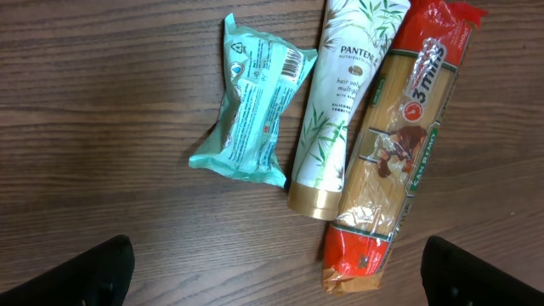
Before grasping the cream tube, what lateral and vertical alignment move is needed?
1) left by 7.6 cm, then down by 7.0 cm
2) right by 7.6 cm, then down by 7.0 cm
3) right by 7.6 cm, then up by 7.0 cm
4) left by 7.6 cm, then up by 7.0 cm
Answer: 3
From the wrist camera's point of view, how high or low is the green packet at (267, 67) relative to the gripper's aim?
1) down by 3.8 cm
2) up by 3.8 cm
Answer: 2
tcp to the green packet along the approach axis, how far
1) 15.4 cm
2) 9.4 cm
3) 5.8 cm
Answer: 1
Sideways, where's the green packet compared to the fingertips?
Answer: Left by 0.4 cm.
